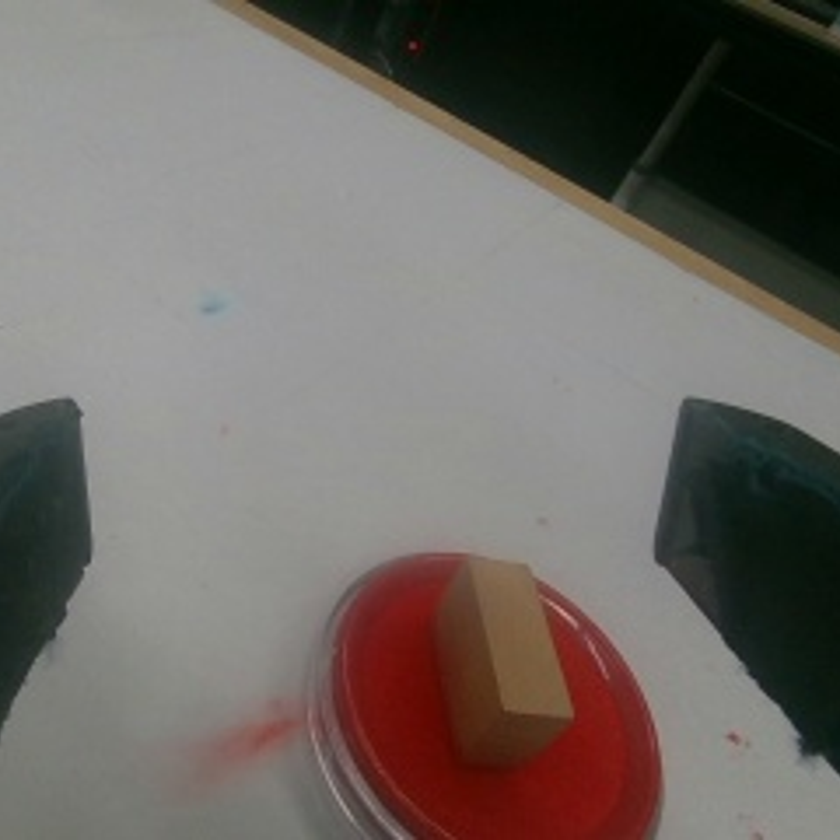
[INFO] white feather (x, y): Not found
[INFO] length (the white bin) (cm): Not found
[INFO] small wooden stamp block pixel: (502, 659)
